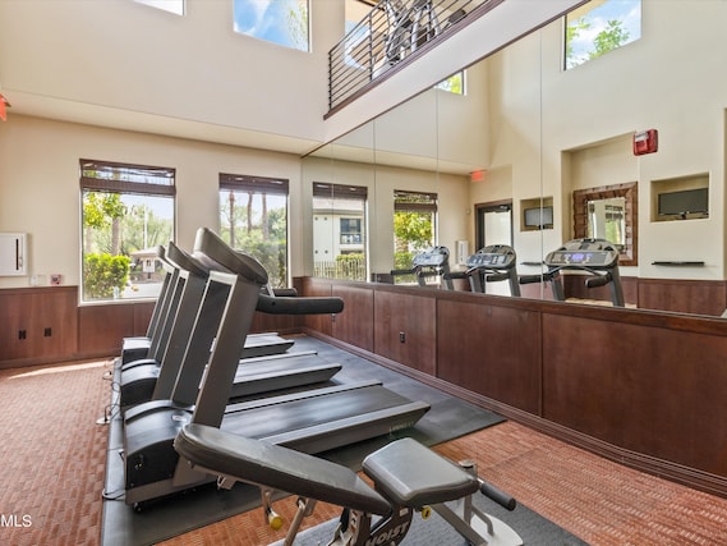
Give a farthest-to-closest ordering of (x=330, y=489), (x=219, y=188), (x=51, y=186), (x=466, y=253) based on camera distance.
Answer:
(x=219, y=188) > (x=51, y=186) > (x=466, y=253) > (x=330, y=489)

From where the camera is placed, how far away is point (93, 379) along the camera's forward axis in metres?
4.33

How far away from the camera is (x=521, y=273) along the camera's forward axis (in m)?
3.37

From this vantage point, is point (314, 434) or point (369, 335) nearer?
point (314, 434)

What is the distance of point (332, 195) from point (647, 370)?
468 cm

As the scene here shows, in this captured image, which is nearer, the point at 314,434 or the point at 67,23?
the point at 314,434

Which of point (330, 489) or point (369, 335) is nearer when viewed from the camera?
point (330, 489)

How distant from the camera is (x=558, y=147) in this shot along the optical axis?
3.07 m

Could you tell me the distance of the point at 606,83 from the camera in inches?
110

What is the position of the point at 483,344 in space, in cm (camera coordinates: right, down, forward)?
(104, 62, 359)

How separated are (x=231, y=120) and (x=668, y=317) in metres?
5.20

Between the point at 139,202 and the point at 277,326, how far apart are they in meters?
2.81

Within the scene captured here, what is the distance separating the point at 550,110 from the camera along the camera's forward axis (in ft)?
10.3

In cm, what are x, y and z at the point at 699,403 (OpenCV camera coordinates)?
(184, 71, 229)

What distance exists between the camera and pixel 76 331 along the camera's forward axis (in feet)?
16.8

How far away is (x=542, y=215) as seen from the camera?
3.18 metres

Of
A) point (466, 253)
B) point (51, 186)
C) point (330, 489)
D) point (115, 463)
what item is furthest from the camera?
point (51, 186)

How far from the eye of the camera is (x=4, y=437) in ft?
9.45

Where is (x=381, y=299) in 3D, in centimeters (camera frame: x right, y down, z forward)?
(22, 33, 504)

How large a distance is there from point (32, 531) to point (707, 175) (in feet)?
12.9

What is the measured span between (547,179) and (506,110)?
78cm

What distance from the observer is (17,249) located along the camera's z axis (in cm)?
473

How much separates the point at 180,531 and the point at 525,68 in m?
3.80
